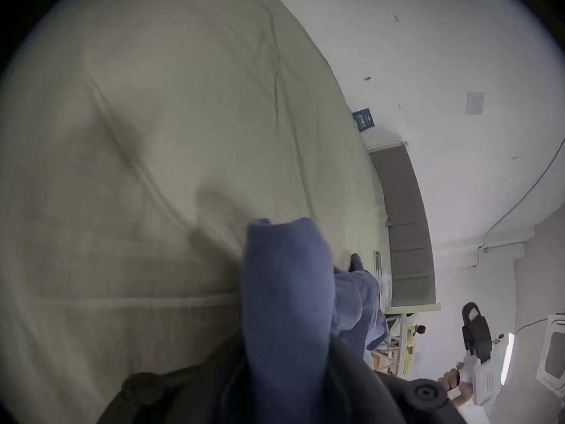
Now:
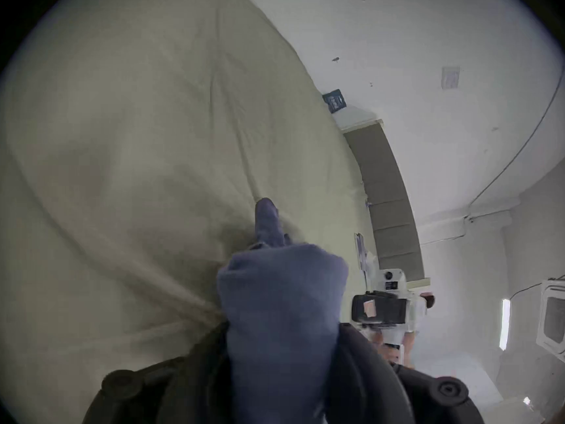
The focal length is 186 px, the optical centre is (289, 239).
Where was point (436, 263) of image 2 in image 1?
[446, 291]
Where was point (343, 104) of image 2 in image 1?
[371, 123]
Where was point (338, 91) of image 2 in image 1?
[367, 110]
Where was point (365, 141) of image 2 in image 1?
[389, 162]
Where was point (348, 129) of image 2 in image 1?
[374, 149]
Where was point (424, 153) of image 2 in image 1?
[444, 179]
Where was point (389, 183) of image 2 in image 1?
[409, 205]
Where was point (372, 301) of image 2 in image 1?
moved
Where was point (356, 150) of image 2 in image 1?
[380, 170]
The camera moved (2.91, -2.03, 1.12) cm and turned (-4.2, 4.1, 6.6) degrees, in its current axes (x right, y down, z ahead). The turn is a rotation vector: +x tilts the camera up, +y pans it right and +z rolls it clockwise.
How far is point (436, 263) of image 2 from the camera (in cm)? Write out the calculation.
Match in image 1: (446, 291)
Lens distortion: too large to triangulate
Estimated depth: about 368.8 cm
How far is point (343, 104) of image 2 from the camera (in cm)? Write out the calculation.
Match in image 1: (371, 123)
Lens distortion: too large to triangulate
Estimated depth: about 102.6 cm
